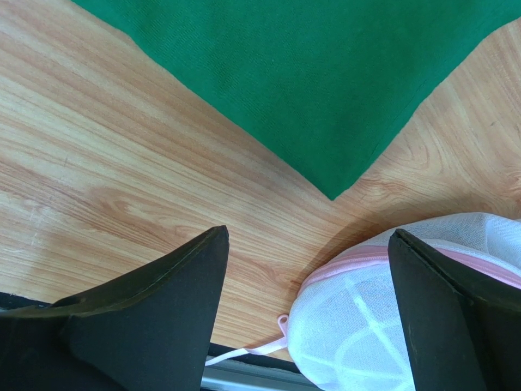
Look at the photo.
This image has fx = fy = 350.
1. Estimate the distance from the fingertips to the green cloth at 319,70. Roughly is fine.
7 centimetres
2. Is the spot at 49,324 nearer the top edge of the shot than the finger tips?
no
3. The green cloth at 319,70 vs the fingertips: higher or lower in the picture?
higher
